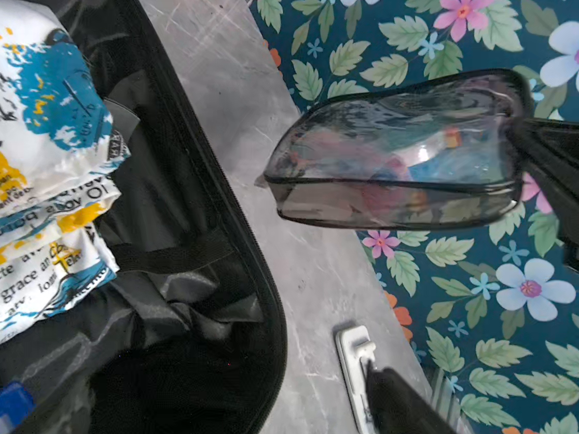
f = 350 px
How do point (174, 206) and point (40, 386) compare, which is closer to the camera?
point (40, 386)
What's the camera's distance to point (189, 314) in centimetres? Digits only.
25.1
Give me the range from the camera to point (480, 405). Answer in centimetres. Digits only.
63.5
